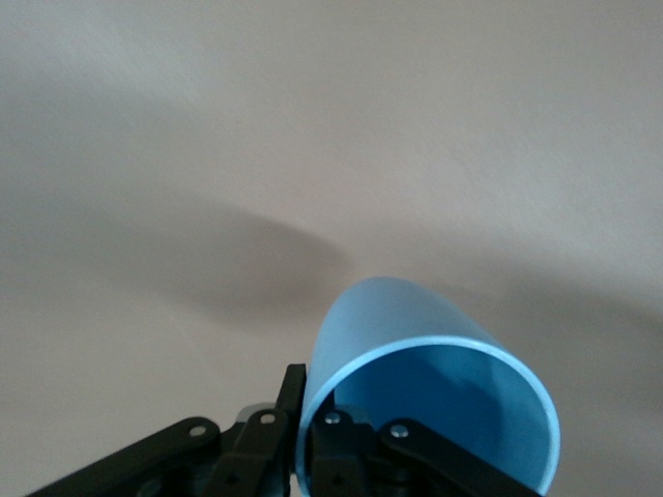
Input: in the picture how much farther away the spot at x=88, y=255 is than the spot at x=497, y=349
Measure in millimetres.
Output: Depth difference is 150 mm.
Input: in the picture how much farther away the spot at x=635, y=433 is than the spot at x=323, y=189
Measure in millimetres.
Output: Depth difference is 55 mm.
Input: in the picture how much farther away the spot at x=86, y=301 is than the spot at x=433, y=349
Measure in millimetres.
Output: Depth difference is 67 mm.
Input: I want to know how far the spot at x=88, y=255 is from the spot at x=497, y=349. Measure in millimetres.
Output: Straight line: 258 mm.
Input: From this vantage point, how far off is the spot at x=81, y=284 (millimetres)?
Output: Roughly 267 mm.
